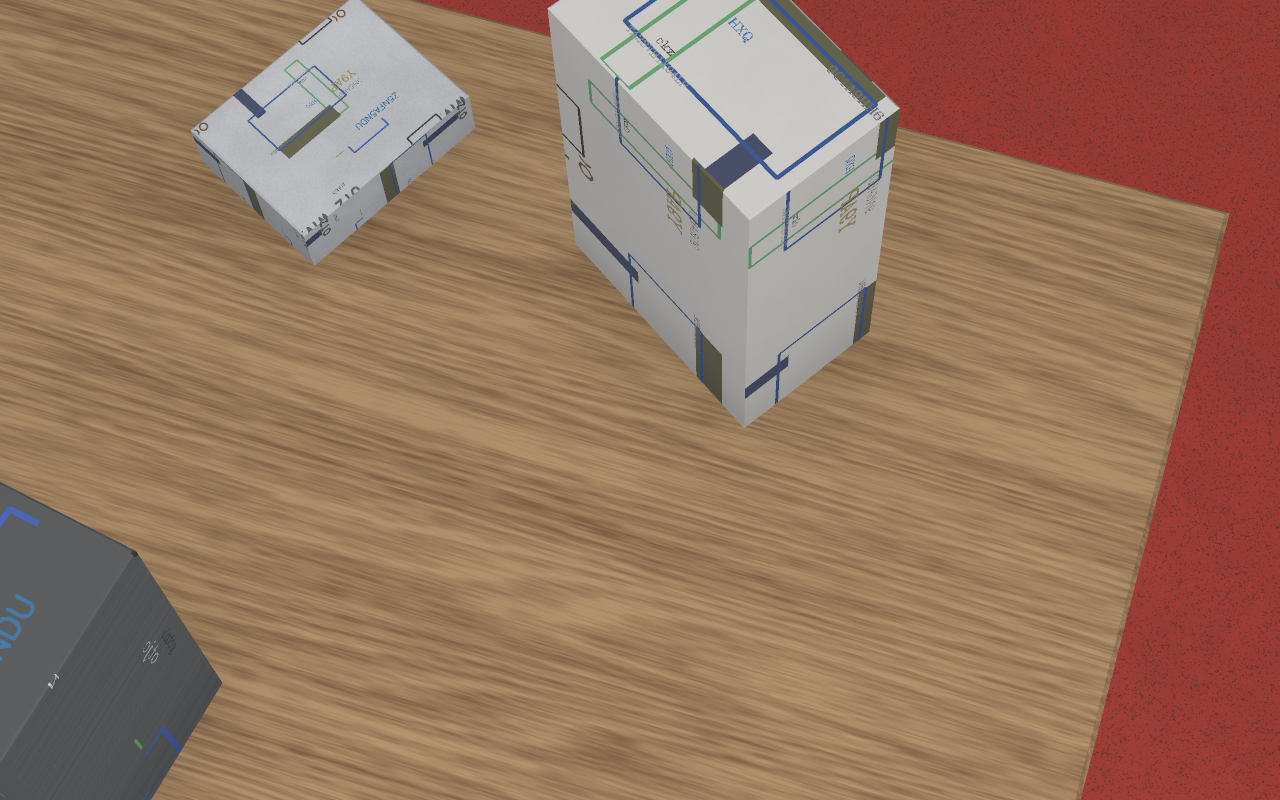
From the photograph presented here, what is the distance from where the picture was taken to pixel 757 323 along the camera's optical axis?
2.655ft

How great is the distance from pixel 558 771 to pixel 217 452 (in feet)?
0.584

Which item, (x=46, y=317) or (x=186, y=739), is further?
(x=46, y=317)

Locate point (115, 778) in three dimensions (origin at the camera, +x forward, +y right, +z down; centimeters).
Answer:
(79.4, -17.5, 12.6)

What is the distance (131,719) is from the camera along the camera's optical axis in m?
0.784

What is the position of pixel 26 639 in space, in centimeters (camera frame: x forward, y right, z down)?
(71.4, -18.4, 7.2)

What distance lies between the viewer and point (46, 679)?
70.9cm

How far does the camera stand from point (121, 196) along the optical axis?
0.934m

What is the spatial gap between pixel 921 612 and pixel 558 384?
0.526 feet

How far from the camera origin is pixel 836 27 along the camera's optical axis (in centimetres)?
168.2

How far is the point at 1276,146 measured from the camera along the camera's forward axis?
1.633 m

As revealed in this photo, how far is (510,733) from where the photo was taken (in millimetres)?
842

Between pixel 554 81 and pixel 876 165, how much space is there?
0.703ft

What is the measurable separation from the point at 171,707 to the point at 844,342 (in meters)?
0.279

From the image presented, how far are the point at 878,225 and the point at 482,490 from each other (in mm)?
179

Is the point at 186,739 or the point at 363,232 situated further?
the point at 363,232

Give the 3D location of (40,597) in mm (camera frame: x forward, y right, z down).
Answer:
(719, -181, 60)

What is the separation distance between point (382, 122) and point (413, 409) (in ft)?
0.369

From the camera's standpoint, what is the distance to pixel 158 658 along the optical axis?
0.782 metres

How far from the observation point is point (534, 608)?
861 mm

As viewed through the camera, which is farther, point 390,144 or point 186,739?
point 390,144
